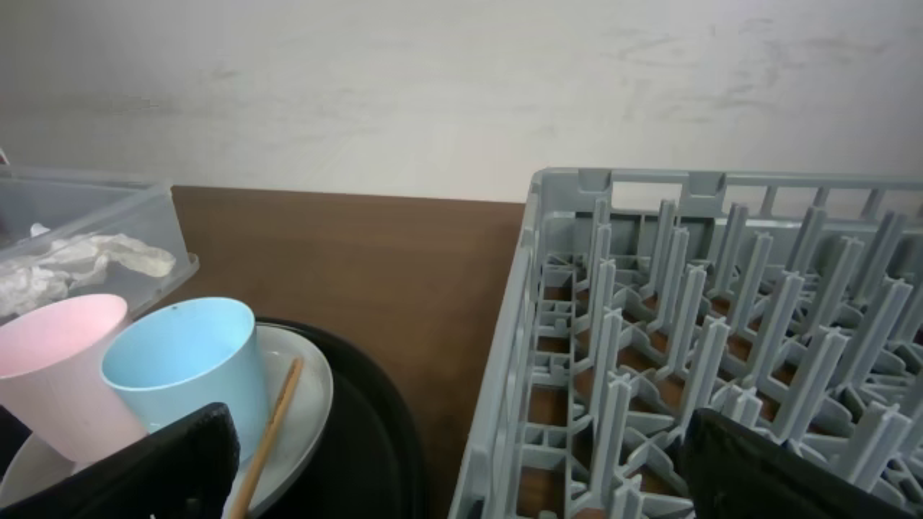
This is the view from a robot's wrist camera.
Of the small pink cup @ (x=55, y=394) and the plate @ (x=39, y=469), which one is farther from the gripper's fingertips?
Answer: plate
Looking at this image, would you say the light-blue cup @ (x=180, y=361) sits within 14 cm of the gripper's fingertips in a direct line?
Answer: no
